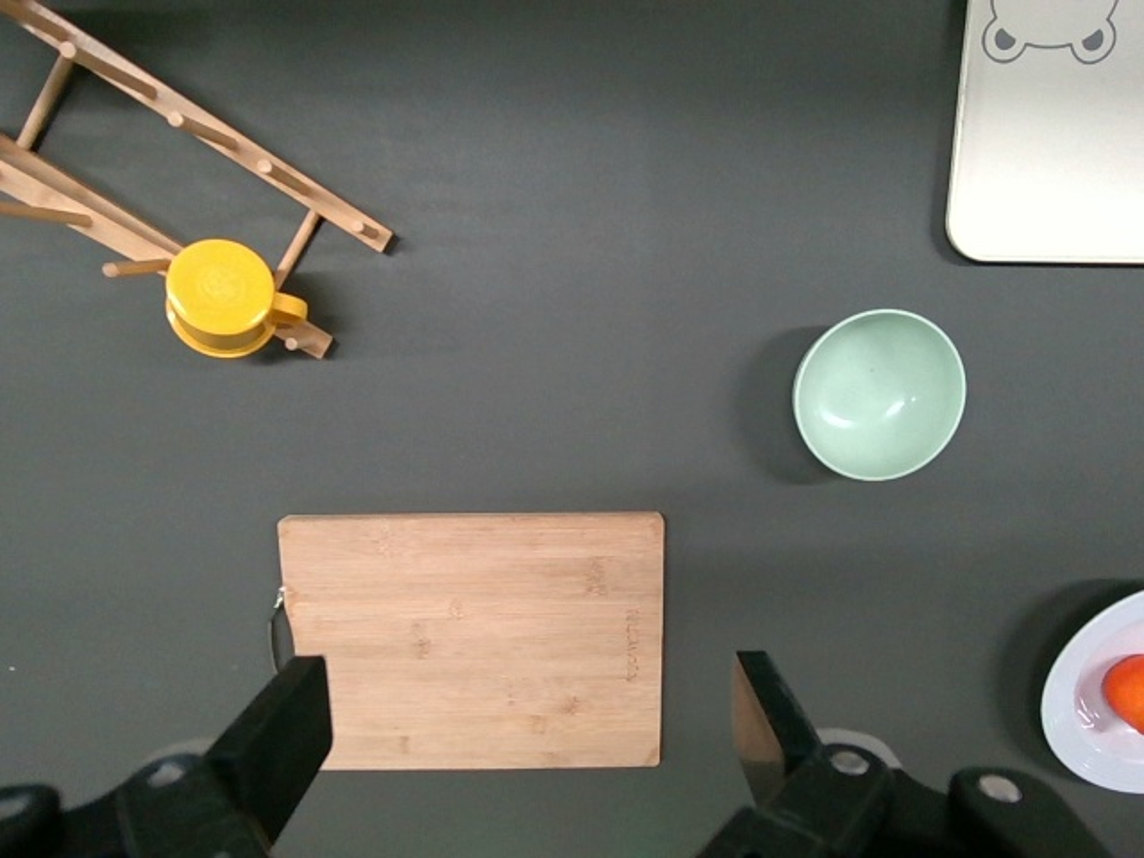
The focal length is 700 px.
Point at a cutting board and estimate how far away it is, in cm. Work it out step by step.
Location: (487, 642)
Opposite edges: (295, 643), (659, 639)
Size in pixels = √((659 − 295)² + (643 − 639)²) = 364 px
Actual size ≈ 32.2 cm
Distance from the camera = focal length × actual size ÷ size in pixels = 700 × 32.2 ÷ 364 = 61.9 cm
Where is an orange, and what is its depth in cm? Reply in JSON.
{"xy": [1118, 680], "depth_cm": 61.6}
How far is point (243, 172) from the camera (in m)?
0.550
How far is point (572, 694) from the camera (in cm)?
61.9
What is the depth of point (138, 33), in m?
0.532
